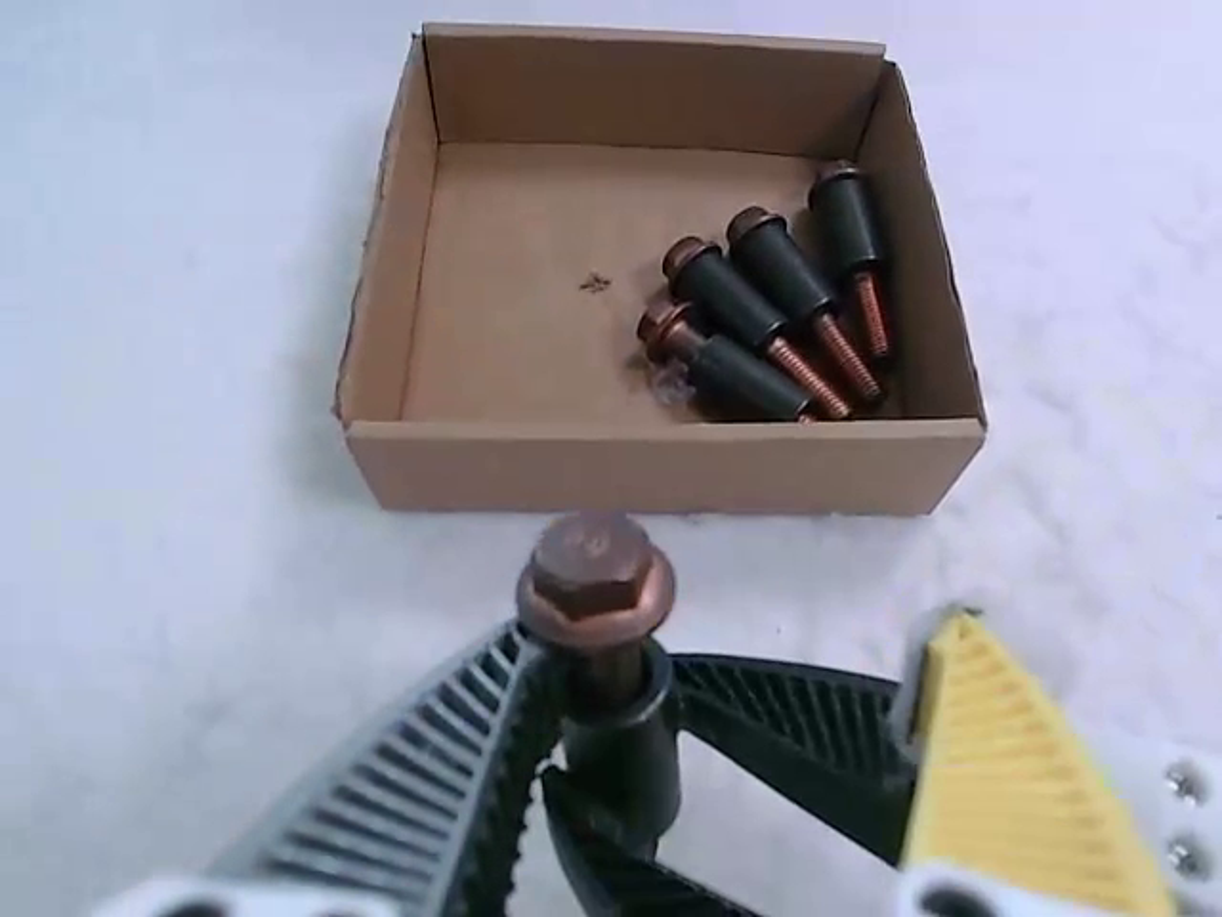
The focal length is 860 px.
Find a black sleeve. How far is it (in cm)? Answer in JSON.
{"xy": [631, 755], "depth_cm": 12.6}
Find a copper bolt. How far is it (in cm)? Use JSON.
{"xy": [594, 577], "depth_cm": 11.3}
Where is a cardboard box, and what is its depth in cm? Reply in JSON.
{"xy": [659, 467], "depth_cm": 22.1}
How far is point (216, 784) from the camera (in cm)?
19.9
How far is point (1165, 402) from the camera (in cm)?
24.9
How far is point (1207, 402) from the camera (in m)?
0.249
